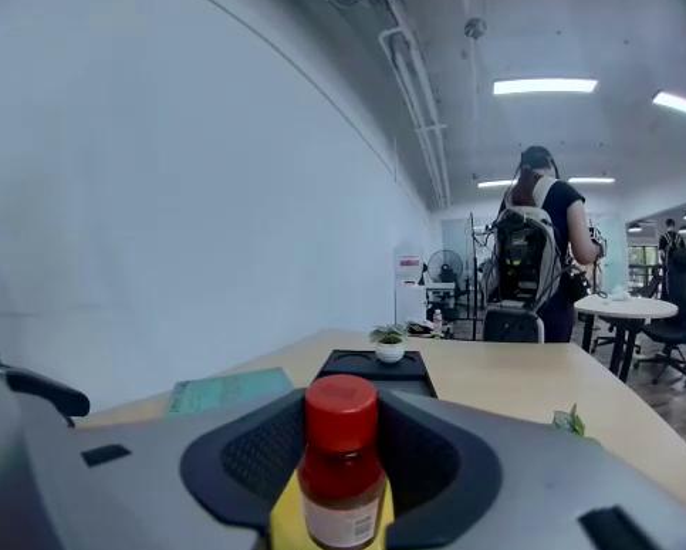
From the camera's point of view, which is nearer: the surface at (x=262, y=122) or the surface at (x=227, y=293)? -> the surface at (x=227, y=293)
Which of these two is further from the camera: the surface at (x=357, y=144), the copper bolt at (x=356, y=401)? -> copper bolt not found
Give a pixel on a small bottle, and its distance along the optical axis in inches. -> (x=344, y=481), 3.1 inches
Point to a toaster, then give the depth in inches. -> toaster not visible
